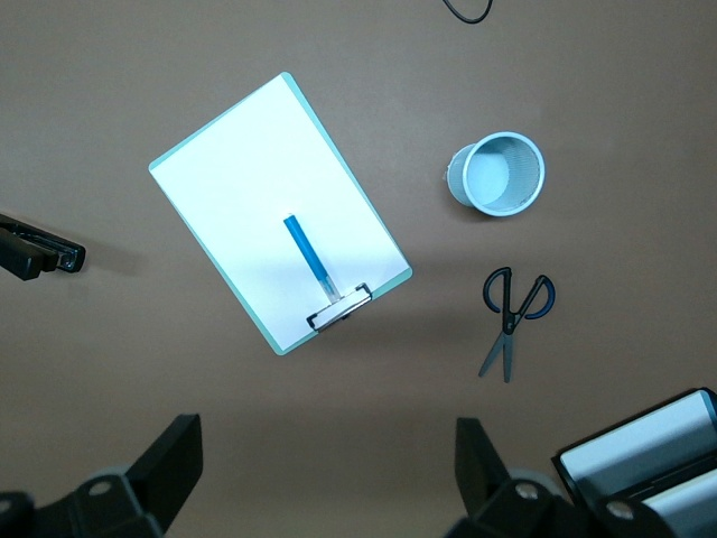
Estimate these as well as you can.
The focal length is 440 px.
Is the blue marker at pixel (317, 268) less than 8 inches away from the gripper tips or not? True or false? false
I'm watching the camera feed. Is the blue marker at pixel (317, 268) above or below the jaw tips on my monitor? above
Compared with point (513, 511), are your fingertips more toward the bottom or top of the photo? top
